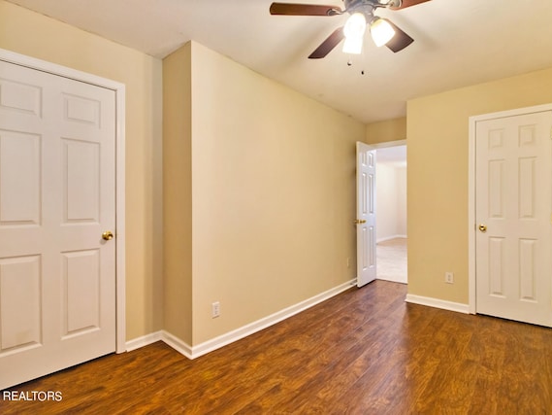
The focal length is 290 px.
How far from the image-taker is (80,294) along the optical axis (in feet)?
7.08

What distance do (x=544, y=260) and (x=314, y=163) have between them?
8.03 feet

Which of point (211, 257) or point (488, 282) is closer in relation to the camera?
point (211, 257)

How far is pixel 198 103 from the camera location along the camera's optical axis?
2.29m

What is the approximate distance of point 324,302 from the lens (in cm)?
347

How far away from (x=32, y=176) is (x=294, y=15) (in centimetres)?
192

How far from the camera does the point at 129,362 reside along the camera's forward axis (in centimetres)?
219

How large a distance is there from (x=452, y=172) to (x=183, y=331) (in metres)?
3.12

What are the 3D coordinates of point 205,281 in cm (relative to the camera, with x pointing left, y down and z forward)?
(56, 59, 235)

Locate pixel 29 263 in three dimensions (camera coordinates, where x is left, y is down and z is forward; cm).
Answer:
(161, 37, 196)

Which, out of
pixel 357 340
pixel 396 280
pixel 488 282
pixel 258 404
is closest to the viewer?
pixel 258 404

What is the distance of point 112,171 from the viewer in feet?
7.47

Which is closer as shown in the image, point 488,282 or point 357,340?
point 357,340

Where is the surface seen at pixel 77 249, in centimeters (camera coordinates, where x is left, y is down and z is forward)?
(142, 30, 214)

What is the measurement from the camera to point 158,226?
2530 millimetres

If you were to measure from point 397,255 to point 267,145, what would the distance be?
16.3ft

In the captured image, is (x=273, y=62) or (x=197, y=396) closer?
(x=197, y=396)

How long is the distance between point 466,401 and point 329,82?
2.81m

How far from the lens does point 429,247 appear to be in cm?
334

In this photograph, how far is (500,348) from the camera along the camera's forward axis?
2.31 meters

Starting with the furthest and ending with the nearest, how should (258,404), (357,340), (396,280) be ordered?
1. (396,280)
2. (357,340)
3. (258,404)

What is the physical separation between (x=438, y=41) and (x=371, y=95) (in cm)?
112

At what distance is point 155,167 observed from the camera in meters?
2.52
